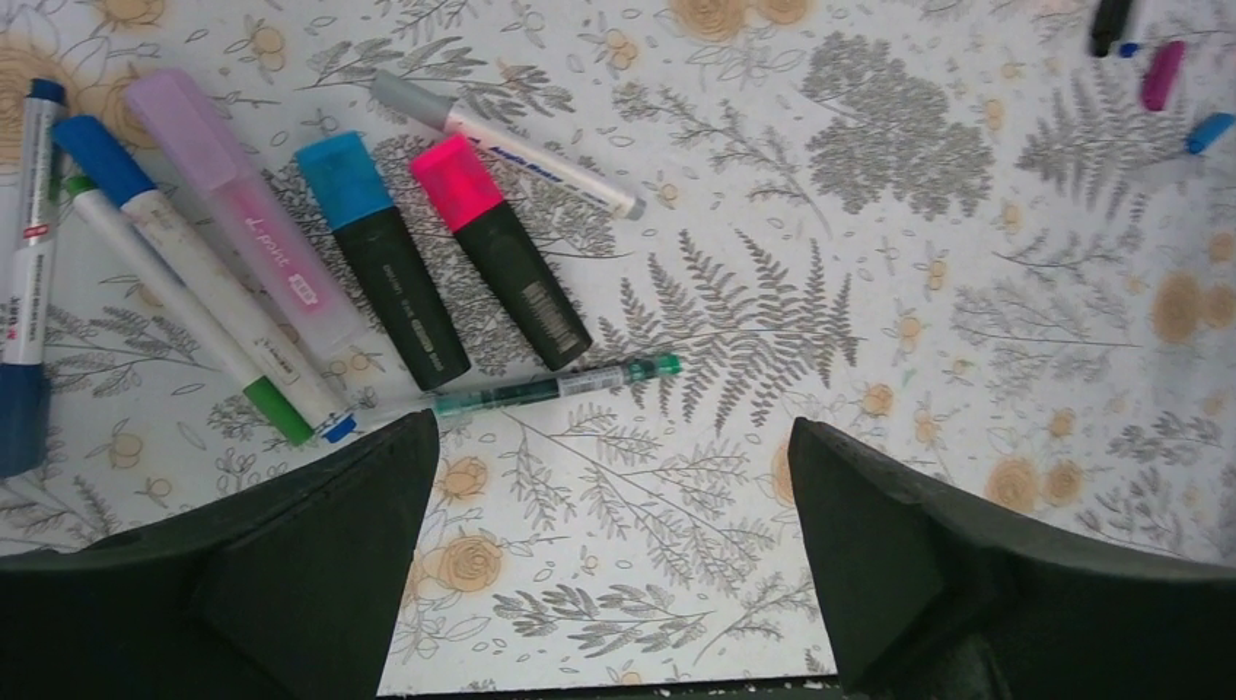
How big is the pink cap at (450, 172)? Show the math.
Real span ~ 3.1 cm
Edges: (434, 147), (477, 215)
Span in the image = sqrt((477 - 434)**2 + (215 - 147)**2) = 80 px
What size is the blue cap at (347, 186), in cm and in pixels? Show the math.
Real span ~ 3.1 cm
Edges: (324, 140), (362, 216)
Span in the image = sqrt((362 - 324)**2 + (216 - 140)**2) = 85 px
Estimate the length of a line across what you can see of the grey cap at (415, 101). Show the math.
Real span ~ 3.1 cm
Edges: (373, 84), (447, 114)
Span in the image = sqrt((447 - 373)**2 + (114 - 84)**2) = 80 px
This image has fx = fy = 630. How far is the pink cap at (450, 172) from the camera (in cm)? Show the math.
Depth = focal length * real span / span in the image = 630 * 3.1 / 80 = 24.4 cm
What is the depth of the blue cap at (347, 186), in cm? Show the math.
Depth = focal length * real span / span in the image = 630 * 3.1 / 85 = 23.0 cm
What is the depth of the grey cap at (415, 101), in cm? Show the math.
Depth = focal length * real span / span in the image = 630 * 3.1 / 80 = 24.4 cm
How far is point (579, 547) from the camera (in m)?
0.30
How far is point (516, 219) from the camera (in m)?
0.27
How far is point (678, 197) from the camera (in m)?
0.30
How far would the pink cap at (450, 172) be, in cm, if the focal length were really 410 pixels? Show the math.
Depth = focal length * real span / span in the image = 410 * 3.1 / 80 = 15.9 cm
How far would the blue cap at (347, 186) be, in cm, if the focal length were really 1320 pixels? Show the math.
Depth = focal length * real span / span in the image = 1320 * 3.1 / 85 = 48.1 cm
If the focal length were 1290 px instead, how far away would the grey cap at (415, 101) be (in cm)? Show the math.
Depth = focal length * real span / span in the image = 1290 * 3.1 / 80 = 50.0 cm
